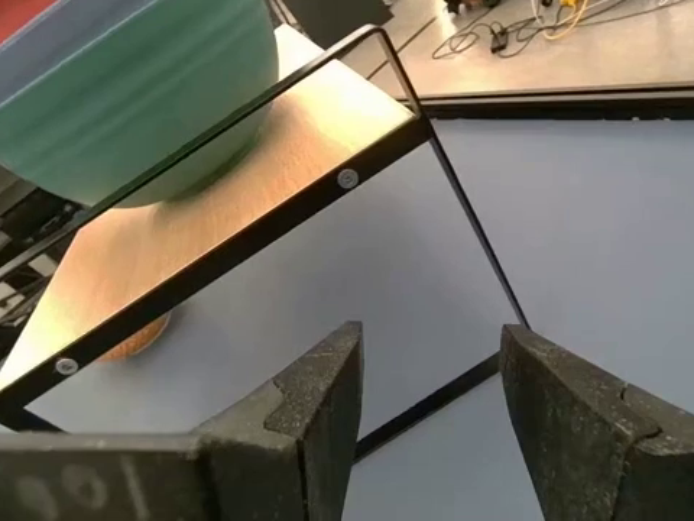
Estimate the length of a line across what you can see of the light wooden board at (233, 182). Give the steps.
Real size ≈ 20.5 cm
Edge pixels: (32, 317), (375, 88)
Size in pixels = √((375 − 32)² + (317 − 88)²) = 412 px
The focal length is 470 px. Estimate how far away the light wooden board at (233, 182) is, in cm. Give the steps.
Distance from the camera = focal length × real size ÷ size in pixels = 470 × 20.5 ÷ 412 = 23.4 cm
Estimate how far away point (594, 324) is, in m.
0.260
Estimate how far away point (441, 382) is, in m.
0.278
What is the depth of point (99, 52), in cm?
16.3
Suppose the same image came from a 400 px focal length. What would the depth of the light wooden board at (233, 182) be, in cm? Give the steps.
Distance from the camera = focal length × real size ÷ size in pixels = 400 × 20.5 ÷ 412 = 19.9 cm
